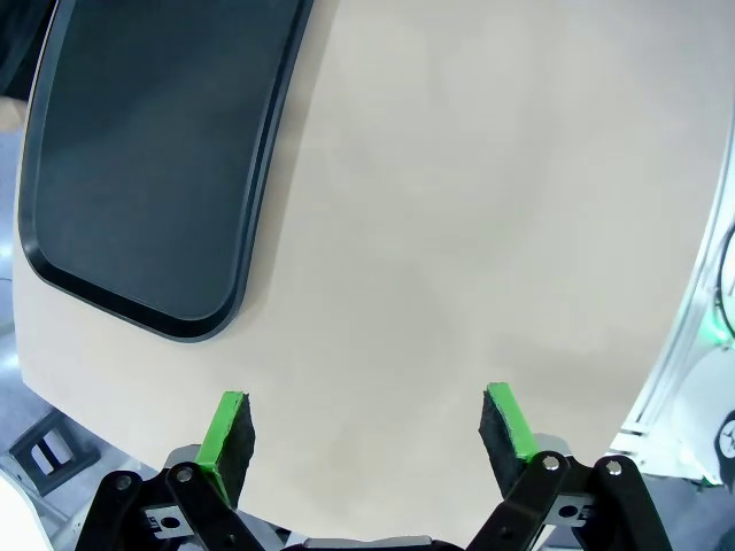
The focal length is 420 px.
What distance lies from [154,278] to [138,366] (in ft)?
0.295

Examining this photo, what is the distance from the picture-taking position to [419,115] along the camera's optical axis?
0.805ft

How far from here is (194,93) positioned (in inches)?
10.21

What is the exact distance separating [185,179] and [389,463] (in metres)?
0.264

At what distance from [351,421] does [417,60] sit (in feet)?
0.847

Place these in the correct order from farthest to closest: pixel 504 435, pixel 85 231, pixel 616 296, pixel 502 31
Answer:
pixel 85 231
pixel 616 296
pixel 502 31
pixel 504 435

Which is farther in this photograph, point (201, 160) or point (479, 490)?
point (479, 490)

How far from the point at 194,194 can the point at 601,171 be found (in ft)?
0.914

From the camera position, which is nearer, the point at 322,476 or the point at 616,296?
the point at 616,296

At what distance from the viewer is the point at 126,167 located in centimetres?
28.1

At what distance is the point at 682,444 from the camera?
37.8cm

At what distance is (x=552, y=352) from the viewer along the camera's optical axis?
26.7 cm

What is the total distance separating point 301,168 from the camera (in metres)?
0.264

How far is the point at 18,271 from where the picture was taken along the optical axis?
0.332 metres

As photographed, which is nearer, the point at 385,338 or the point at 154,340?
the point at 385,338

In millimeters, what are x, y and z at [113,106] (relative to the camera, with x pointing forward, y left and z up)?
(271, 205, 142)

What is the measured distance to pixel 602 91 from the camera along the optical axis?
221mm

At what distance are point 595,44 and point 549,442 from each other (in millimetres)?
252

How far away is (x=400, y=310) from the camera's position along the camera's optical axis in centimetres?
27.6

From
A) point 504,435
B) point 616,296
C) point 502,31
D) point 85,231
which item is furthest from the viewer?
point 85,231

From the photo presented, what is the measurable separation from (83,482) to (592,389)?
85.50 inches

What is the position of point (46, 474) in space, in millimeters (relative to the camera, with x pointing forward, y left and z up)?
(1317, 1434, -861)

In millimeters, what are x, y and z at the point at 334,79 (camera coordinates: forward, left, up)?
(247, 21, 131)
